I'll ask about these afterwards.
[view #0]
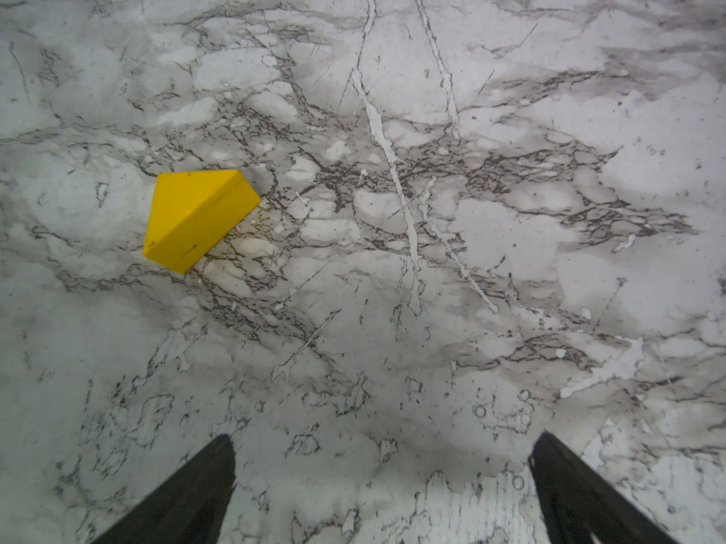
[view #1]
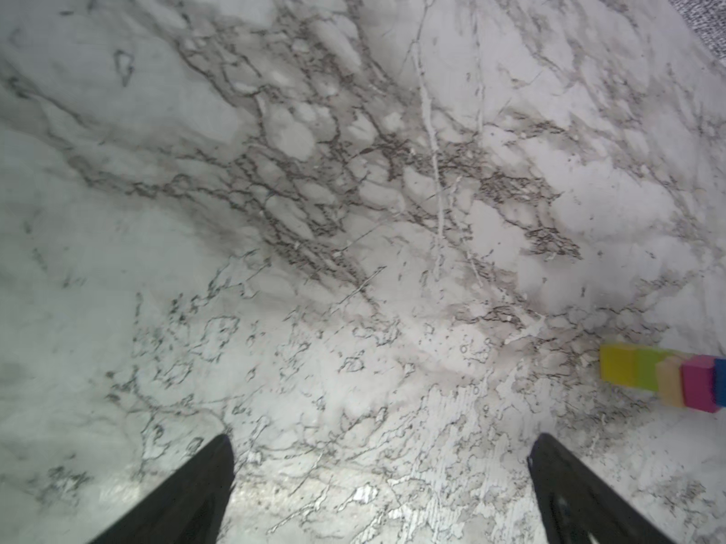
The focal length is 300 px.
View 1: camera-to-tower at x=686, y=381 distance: 20 cm
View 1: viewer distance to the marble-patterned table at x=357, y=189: 20 cm
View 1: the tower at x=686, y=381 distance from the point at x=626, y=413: 9 cm
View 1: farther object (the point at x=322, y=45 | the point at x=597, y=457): the point at x=597, y=457
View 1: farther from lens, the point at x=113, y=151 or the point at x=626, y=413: the point at x=626, y=413
